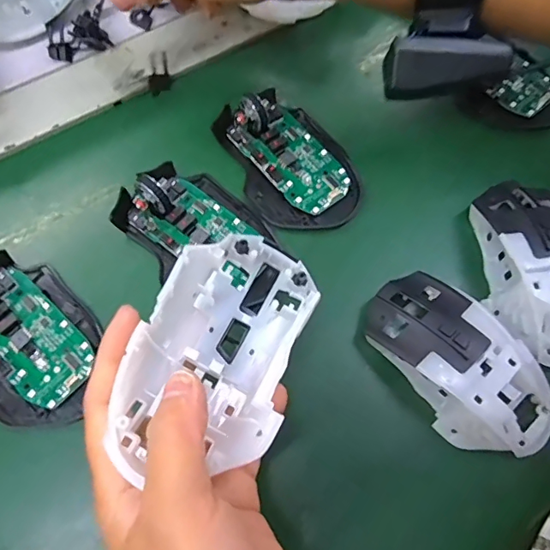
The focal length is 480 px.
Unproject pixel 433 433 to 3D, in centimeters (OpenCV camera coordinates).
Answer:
(8.8, 8.8, 26.6)

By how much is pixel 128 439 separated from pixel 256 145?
20.9cm

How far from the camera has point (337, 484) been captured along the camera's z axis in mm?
260

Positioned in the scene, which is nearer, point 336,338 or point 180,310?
point 180,310

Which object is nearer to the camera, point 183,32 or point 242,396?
point 242,396

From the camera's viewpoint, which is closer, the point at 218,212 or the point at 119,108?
the point at 218,212

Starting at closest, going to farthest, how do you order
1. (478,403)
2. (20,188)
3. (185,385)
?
1. (185,385)
2. (478,403)
3. (20,188)

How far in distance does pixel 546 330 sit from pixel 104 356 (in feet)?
0.775

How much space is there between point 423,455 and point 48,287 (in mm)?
241

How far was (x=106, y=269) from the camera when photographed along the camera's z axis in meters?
0.307

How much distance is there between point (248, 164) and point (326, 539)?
23.3 centimetres

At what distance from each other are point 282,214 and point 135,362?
15.8cm

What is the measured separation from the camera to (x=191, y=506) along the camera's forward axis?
0.490 ft

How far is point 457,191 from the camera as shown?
1.066 feet

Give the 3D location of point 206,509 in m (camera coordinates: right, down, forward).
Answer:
(-0.022, 0.074, 0.152)

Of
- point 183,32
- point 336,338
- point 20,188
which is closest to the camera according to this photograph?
point 336,338

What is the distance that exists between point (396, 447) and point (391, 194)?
162 millimetres

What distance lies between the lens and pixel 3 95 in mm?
355

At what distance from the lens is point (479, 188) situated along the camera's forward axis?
323 mm

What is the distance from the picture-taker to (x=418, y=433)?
0.267 meters

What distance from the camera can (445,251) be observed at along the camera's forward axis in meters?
0.310

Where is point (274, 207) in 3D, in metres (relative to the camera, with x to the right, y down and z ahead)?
(0.000, -0.044, 0.316)

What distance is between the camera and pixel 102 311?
11.50 inches
